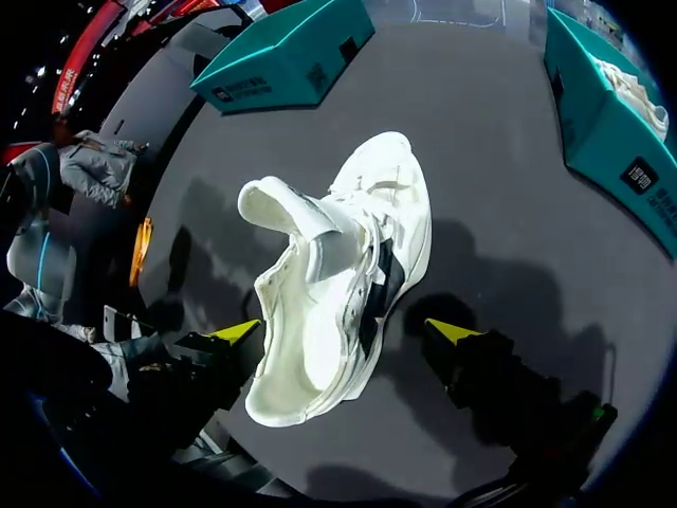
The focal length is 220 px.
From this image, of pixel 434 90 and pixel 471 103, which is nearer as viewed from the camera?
pixel 471 103

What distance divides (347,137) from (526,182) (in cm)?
24.7

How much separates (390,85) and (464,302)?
33.2cm

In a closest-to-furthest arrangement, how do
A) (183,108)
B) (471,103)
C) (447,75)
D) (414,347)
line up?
(414,347)
(471,103)
(447,75)
(183,108)

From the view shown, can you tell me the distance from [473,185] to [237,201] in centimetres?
36.1

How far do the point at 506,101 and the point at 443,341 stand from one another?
343mm

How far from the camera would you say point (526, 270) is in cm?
17.2

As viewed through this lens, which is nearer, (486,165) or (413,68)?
(486,165)

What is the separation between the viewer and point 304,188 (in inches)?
11.97

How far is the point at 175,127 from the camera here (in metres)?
1.596

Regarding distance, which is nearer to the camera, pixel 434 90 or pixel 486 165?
pixel 486 165

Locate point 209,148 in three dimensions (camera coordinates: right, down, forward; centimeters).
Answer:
(-33.6, -24.7, 46.9)

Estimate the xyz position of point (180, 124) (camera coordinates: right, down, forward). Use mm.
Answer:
(-1657, -1243, 1627)

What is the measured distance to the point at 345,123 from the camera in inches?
11.97

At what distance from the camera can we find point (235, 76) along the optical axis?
303 mm

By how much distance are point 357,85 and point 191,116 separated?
2375mm

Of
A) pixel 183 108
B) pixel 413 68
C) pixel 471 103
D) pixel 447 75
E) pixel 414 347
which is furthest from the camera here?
pixel 183 108

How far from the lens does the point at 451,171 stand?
227 millimetres

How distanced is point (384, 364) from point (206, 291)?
320 mm

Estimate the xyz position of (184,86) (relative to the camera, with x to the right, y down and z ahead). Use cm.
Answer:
(-160.9, -163.2, 144.3)

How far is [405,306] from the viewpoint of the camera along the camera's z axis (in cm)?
21.7

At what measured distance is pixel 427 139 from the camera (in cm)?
24.7

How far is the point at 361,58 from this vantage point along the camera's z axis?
0.335 metres
